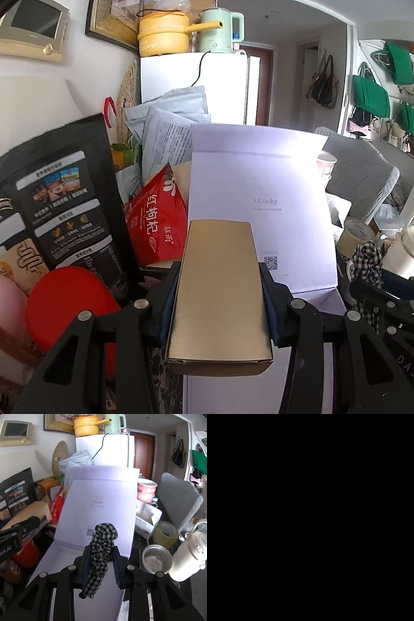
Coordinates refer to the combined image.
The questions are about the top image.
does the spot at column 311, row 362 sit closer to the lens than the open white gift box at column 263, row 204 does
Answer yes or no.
yes
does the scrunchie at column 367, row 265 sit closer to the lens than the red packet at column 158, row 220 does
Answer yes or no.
yes
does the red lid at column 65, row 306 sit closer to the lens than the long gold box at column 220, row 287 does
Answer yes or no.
no
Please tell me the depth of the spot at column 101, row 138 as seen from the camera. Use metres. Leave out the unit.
0.176
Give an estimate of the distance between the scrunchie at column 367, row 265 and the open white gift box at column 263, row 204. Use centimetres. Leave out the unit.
17.1
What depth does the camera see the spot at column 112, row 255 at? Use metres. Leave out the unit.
0.219
